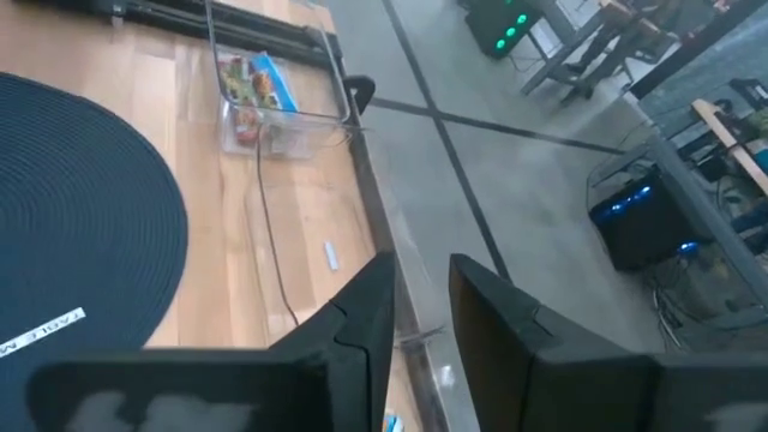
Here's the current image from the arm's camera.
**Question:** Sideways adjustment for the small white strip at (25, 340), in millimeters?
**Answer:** Left 296 millimeters.

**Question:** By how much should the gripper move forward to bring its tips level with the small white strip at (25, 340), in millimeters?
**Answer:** 155 millimeters.

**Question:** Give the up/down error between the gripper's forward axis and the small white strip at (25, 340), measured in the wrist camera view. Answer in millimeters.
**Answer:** Down 145 millimeters.

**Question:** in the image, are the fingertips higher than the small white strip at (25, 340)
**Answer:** Yes.

